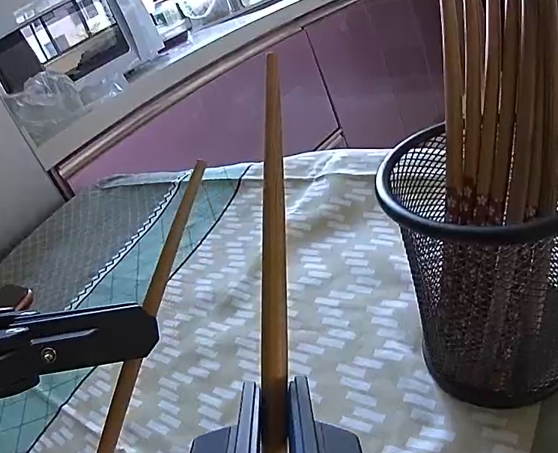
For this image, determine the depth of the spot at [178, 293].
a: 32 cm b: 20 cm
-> a
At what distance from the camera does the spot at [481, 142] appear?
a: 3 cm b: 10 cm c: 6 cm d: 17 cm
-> d
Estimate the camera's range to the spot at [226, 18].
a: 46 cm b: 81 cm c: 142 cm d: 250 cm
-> c
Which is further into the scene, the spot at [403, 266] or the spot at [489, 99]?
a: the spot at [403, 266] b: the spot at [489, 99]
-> a
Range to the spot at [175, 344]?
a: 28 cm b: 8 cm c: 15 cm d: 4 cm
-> a
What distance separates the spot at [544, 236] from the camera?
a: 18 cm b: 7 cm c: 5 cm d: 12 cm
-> d
